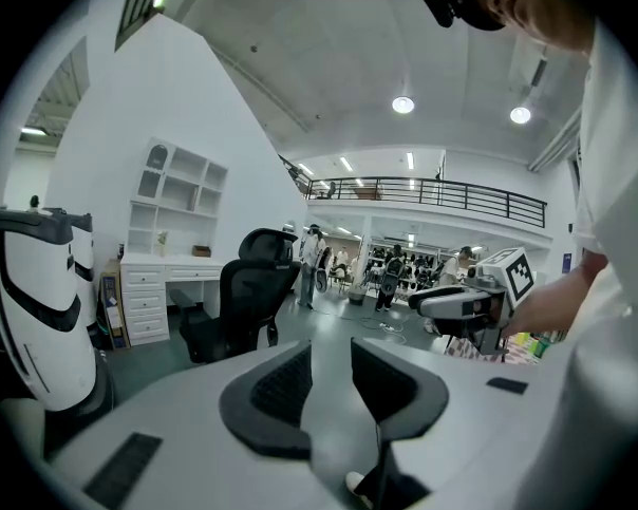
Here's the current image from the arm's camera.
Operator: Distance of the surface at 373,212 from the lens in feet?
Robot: Close to 14.3 feet.
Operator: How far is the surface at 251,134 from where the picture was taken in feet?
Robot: Estimated at 6.4 feet.
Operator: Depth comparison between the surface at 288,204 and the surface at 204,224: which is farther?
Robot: The surface at 288,204, I'd say.
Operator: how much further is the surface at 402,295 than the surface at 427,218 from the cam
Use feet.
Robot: 2.1 feet.
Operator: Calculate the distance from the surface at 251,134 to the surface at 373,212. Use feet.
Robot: Close to 11.7 feet.
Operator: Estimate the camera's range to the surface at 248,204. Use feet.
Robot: That's 7.2 feet.
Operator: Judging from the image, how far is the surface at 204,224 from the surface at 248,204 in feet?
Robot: Estimated: 2.3 feet.
